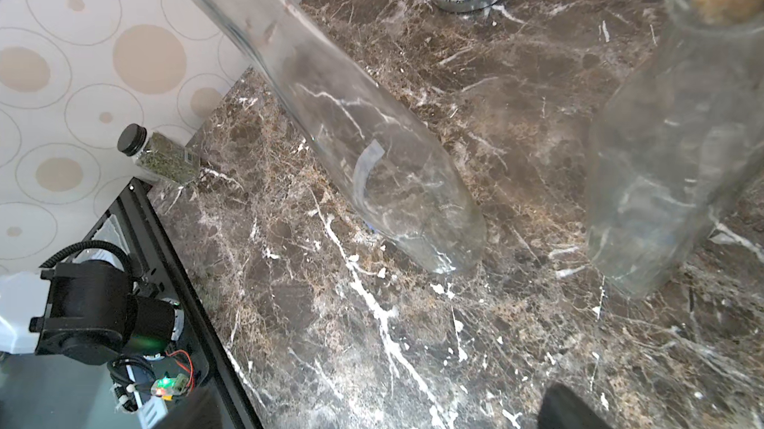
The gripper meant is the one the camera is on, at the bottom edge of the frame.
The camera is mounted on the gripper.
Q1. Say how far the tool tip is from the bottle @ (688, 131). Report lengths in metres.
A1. approx. 0.132 m

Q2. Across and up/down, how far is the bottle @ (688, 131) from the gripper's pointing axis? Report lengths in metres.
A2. right: 0.105 m / up: 0.048 m

